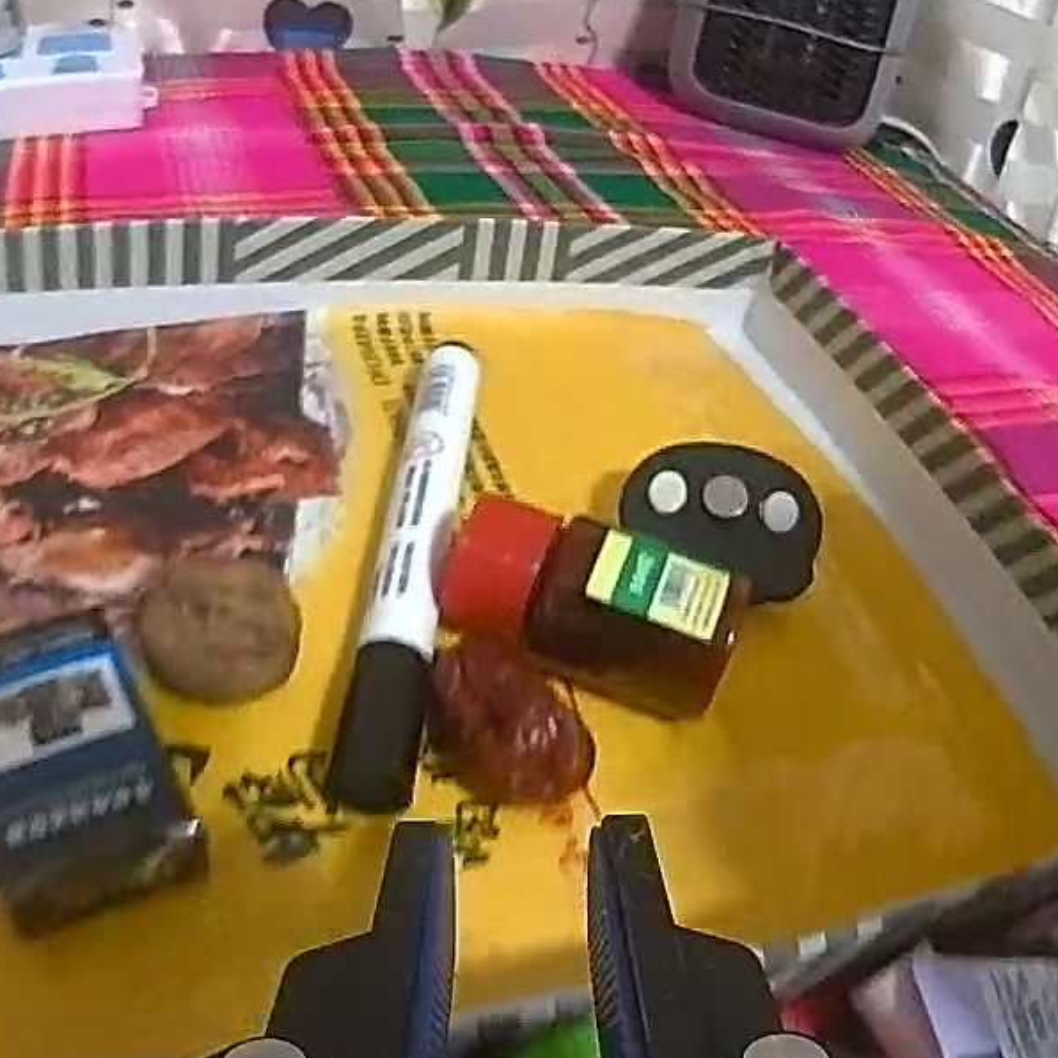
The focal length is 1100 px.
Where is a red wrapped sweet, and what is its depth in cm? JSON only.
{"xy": [510, 726], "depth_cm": 18.9}
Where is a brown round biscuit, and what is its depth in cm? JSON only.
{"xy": [217, 629], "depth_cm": 19.1}
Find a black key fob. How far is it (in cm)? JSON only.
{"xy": [723, 513], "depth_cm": 24.4}
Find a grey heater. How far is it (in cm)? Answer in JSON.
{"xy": [794, 7], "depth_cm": 48.7}
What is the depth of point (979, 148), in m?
0.61
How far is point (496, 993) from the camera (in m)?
0.17
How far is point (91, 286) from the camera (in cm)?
28.3
